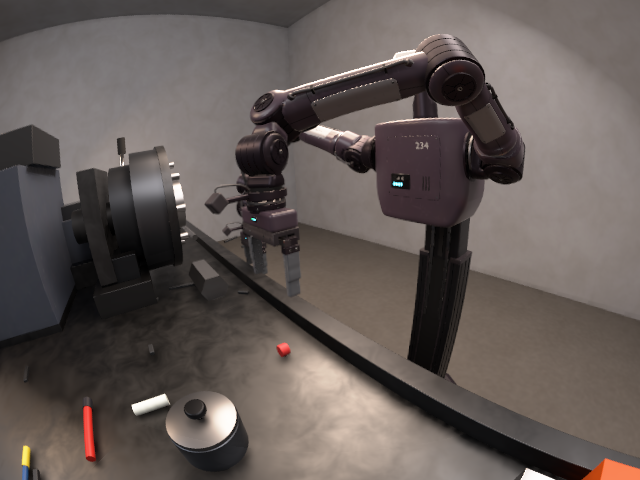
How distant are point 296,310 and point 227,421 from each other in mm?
345

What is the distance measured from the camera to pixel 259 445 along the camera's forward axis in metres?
0.313

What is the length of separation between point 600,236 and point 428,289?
7.442ft

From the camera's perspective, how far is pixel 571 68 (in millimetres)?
1314

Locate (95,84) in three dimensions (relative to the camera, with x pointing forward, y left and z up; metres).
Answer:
(2.492, 3.256, 2.256)

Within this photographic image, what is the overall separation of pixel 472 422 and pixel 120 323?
85.4cm

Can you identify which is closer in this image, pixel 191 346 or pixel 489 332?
pixel 191 346

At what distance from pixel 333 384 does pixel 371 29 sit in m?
4.033

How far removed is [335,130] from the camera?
0.865 meters

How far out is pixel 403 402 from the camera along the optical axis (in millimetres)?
380

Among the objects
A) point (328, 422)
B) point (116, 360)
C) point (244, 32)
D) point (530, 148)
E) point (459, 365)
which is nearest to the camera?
point (328, 422)

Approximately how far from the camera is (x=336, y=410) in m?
0.380

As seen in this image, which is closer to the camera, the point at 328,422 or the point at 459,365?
the point at 328,422

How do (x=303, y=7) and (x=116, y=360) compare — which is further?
(x=303, y=7)

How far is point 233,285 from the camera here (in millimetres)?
844

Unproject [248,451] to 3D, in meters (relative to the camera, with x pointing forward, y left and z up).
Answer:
(0.301, 0.104, -0.309)

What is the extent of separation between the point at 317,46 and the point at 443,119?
4357 millimetres

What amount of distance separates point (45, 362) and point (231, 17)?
525.7 centimetres

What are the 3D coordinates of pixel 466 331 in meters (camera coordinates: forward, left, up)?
(1.755, -1.104, -0.690)

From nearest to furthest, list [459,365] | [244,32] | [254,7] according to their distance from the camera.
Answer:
[459,365] → [254,7] → [244,32]

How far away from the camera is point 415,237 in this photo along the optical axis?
3.298 m

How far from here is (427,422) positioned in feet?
1.089

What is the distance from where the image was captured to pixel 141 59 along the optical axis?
2822 mm
